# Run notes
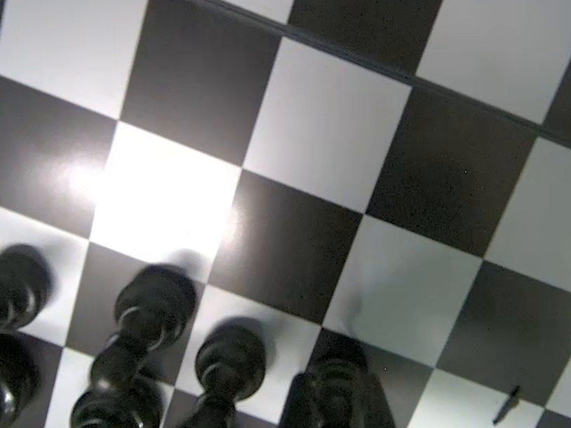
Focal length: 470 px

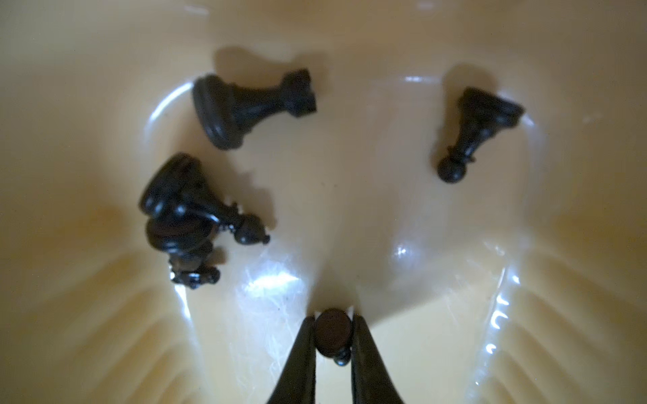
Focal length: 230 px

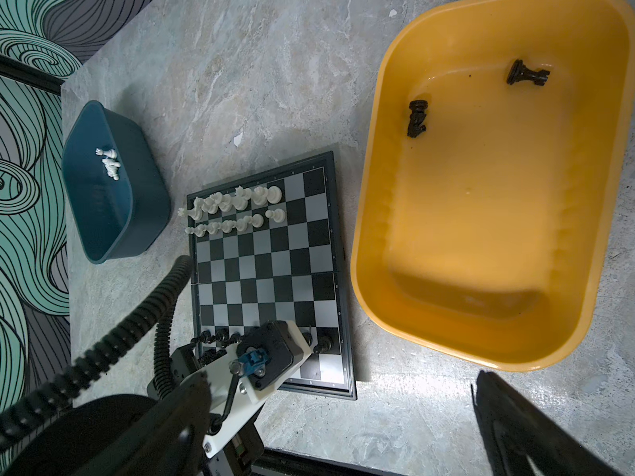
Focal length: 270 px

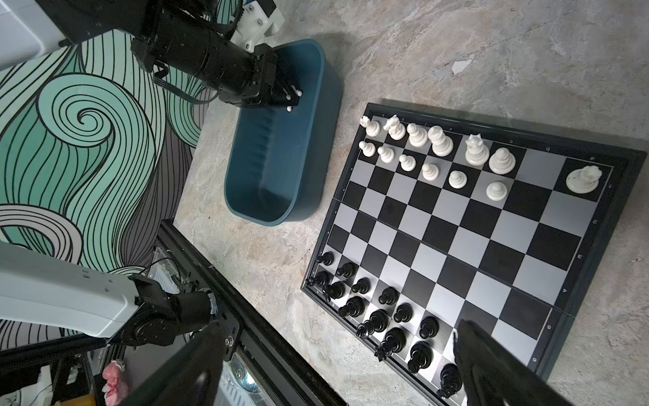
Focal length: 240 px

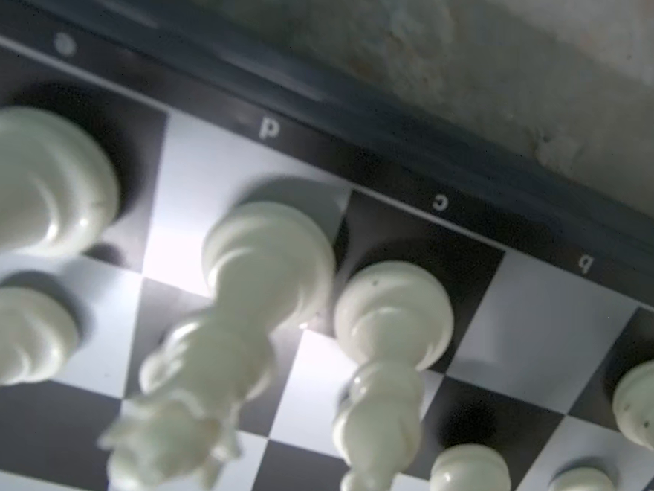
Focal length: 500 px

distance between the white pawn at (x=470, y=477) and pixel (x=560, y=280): 4.1cm.
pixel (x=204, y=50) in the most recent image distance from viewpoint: 7.6cm.
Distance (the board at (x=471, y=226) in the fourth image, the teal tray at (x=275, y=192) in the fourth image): 29.8cm.
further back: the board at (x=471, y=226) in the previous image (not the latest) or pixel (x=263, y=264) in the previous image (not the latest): Pixel (x=263, y=264) in the previous image (not the latest).
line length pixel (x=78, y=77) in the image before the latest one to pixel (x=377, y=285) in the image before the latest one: 65.6cm.
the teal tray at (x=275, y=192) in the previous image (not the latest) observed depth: 42.1cm.
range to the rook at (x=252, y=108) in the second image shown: 5.8cm.
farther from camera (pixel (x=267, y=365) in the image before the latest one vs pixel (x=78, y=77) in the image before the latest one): Pixel (x=78, y=77) in the image before the latest one.
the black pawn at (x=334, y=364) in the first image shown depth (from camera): 11.2cm.
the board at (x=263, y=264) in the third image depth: 34.1cm.
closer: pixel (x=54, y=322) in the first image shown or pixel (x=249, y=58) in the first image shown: Pixel (x=249, y=58) in the first image shown.
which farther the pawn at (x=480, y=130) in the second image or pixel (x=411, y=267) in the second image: Pixel (x=411, y=267) in the second image.
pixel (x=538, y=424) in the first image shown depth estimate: 11.4cm.
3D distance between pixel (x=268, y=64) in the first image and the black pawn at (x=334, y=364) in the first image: 6.4cm.
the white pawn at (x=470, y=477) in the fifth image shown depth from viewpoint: 9.3cm.
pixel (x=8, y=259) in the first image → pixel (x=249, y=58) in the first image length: 6.9cm.
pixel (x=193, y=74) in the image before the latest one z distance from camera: 29.5cm.
